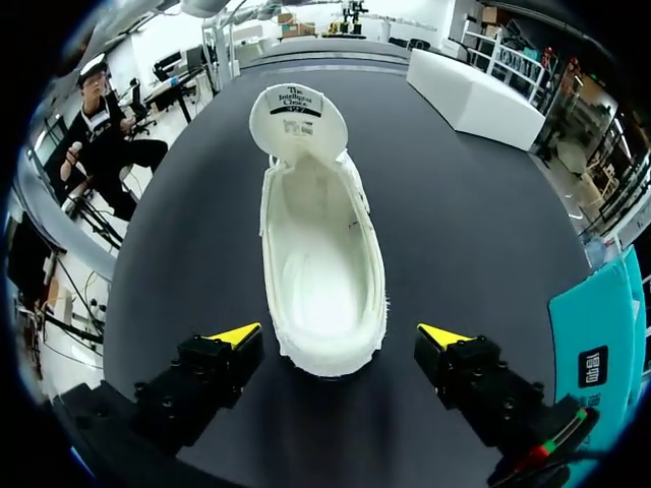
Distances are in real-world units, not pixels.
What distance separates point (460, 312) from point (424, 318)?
0.05 meters

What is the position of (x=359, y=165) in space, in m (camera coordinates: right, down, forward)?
(0.029, -0.127, 0.301)

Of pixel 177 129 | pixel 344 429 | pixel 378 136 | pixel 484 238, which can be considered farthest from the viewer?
pixel 177 129

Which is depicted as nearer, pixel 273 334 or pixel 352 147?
pixel 273 334

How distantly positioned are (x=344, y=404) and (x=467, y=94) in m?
0.56

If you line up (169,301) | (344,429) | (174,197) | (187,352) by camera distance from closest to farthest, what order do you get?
(187,352) < (344,429) < (169,301) < (174,197)

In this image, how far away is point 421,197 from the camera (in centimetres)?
27.6

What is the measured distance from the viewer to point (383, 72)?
608 mm

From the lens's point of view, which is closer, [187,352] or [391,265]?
[187,352]

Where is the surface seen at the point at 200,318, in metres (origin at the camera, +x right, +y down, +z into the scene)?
(-0.151, 0.075, 0.189)

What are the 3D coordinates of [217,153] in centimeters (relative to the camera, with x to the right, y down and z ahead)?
(-22.9, -18.2, 32.2)

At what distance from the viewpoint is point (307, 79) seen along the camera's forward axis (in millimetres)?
527

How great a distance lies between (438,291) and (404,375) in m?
0.10

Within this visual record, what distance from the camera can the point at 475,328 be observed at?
192mm

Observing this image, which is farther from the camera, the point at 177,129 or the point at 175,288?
the point at 177,129

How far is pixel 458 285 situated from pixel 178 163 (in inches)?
20.48

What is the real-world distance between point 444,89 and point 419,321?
0.54m

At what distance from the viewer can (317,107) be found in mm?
110

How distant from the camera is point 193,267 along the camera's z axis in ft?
0.71

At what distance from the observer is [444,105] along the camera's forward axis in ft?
1.31

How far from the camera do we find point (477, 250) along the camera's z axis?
239 millimetres

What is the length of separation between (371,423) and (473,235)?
25.8cm

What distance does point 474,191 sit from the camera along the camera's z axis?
0.956 feet
